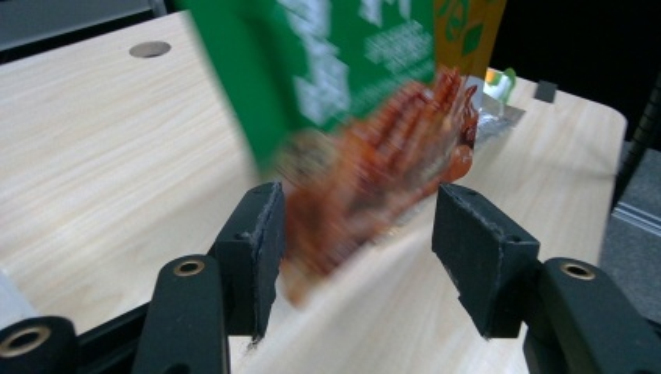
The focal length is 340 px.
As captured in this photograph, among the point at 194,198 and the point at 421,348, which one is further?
the point at 194,198

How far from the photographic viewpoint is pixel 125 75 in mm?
384

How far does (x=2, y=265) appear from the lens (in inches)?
8.56

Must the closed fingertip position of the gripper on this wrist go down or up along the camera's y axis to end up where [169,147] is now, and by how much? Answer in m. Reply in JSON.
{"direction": "up", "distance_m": 0.043}

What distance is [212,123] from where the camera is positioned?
32.6 centimetres

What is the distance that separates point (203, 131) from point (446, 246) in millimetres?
280

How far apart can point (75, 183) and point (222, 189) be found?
0.386 ft

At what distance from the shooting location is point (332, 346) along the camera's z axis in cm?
19.2

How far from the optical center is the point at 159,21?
0.492 meters

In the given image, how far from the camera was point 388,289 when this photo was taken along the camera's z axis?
217mm

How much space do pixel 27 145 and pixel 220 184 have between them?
0.184 m

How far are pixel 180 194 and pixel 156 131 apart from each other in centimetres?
9.0

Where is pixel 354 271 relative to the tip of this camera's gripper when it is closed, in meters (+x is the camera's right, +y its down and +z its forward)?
(0.006, 0.049, 0.111)

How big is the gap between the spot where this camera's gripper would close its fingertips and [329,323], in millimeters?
114

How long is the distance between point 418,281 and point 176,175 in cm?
20.6

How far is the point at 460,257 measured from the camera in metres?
0.086

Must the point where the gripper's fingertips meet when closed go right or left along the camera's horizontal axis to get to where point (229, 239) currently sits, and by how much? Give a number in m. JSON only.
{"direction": "left", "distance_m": 0.030}

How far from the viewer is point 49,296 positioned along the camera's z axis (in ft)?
0.670

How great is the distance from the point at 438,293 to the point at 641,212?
129.8cm

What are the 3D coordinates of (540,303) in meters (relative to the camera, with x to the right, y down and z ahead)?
(0.043, 0.024, 0.068)

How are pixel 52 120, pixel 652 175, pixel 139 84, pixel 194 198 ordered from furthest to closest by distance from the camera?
pixel 652 175 → pixel 139 84 → pixel 52 120 → pixel 194 198

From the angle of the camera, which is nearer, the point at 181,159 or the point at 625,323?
the point at 625,323

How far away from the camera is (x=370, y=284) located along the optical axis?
0.718ft

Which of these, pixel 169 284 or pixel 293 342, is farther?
pixel 293 342

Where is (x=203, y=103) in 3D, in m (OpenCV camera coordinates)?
(-0.132, -0.087, 0.349)

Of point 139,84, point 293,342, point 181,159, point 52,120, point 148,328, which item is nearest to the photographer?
point 148,328

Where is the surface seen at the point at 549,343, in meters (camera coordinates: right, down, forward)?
(0.042, 0.030, 0.065)
